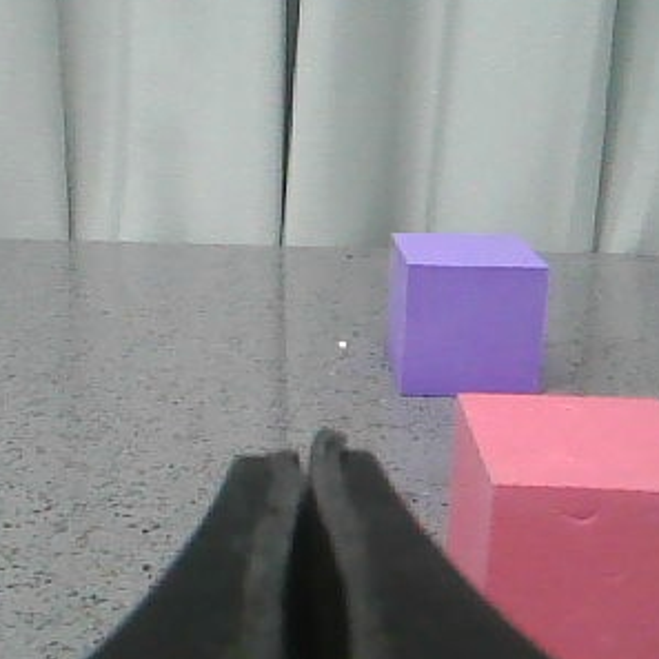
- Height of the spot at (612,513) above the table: 2 inches
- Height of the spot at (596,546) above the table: 2 inches
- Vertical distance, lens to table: 7 inches
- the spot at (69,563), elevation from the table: 0 inches
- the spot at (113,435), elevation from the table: 0 inches
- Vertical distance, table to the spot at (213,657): 5 inches
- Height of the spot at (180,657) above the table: 5 inches
